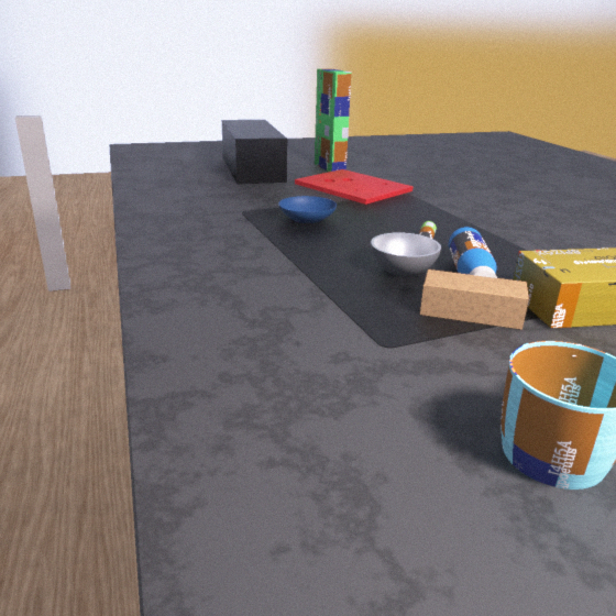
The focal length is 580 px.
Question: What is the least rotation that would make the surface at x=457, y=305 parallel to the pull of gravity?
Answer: about 0°

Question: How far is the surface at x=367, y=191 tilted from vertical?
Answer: about 89°

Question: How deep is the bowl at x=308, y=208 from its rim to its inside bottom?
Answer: about 0.8in

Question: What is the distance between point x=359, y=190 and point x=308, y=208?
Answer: about 5.6in

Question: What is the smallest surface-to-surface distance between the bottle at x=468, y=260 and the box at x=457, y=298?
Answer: about 0.4in

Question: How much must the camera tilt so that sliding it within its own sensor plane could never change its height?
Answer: about 64°

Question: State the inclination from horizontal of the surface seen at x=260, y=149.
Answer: about 90°

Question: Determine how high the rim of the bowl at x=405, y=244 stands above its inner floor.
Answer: about 1.2in

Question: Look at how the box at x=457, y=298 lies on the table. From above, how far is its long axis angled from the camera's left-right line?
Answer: about 16°

